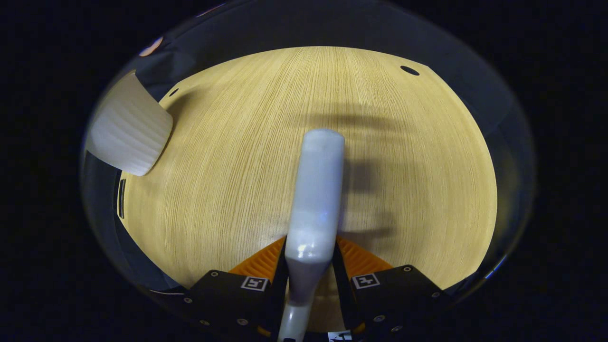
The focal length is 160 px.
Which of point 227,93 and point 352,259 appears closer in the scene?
point 352,259

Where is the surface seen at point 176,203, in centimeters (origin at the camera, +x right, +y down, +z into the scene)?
(-21.0, 5.2, 17.7)

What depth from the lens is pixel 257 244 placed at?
148 mm

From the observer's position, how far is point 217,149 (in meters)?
0.199

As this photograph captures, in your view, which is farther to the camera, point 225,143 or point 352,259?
point 225,143

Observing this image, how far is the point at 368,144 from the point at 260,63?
38.6 cm

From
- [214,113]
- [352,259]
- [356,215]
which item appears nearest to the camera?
[352,259]

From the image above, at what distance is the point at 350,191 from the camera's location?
0.160 meters

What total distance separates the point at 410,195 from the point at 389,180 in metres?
0.035

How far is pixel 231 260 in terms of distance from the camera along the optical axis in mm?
144

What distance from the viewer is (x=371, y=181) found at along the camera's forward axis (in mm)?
161

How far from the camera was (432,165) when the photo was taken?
0.158 metres

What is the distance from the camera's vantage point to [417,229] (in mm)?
134

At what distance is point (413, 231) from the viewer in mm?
134

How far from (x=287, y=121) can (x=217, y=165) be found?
121 mm

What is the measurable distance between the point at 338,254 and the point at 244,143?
19.0 centimetres

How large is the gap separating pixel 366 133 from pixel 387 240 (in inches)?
6.02

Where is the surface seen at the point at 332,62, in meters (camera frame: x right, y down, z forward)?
(0.066, -0.307, 0.265)

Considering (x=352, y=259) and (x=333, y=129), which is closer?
(x=352, y=259)

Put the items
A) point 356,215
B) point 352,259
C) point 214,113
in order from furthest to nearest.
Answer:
point 214,113, point 356,215, point 352,259

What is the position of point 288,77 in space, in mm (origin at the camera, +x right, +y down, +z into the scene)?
(-33, -226, 248)

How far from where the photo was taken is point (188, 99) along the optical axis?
0.929 ft

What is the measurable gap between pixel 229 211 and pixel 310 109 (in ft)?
0.644
